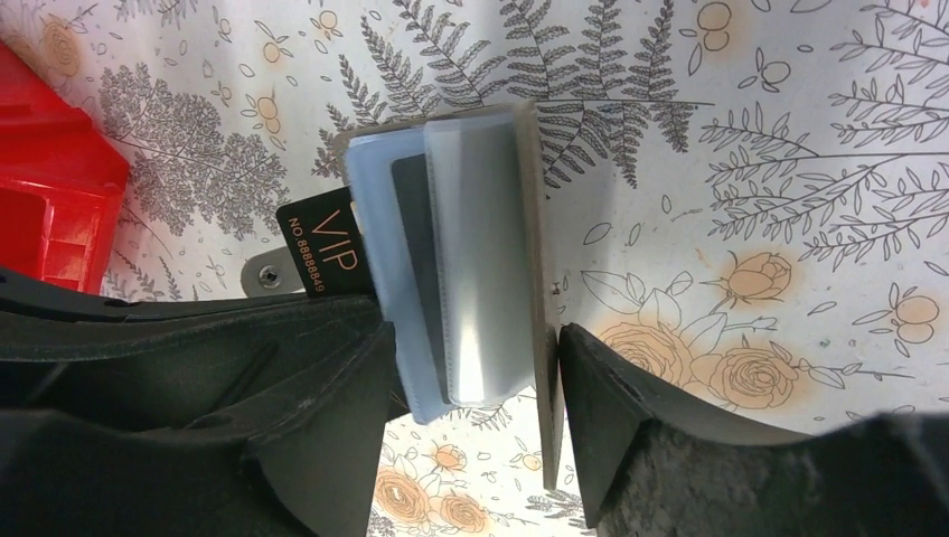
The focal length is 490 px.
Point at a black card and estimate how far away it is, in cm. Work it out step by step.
Pixel: (318, 220)
Opposite edges: (311, 197), (336, 294)
Span in pixels = √((336 - 311)² + (294 - 197)²) = 100 px
Real span ≈ 3.2 cm
Depth = focal length × real span / span in pixels = 490 × 3.2 / 100 = 15.7 cm
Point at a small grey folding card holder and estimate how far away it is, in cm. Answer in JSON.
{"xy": [482, 276], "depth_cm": 14.6}
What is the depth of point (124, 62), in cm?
24.2
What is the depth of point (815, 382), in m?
0.168
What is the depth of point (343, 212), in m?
0.151
